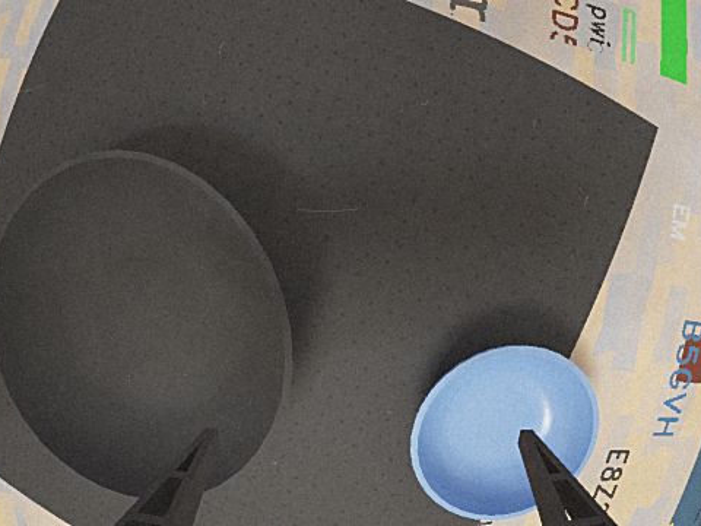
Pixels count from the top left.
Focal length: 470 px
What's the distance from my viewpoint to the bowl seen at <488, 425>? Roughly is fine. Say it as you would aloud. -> two hundred twenty millimetres
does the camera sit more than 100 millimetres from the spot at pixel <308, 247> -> yes
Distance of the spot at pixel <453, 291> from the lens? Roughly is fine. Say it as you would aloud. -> two hundred eighteen millimetres
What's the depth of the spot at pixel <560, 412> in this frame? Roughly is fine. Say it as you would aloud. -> two hundred thirteen millimetres
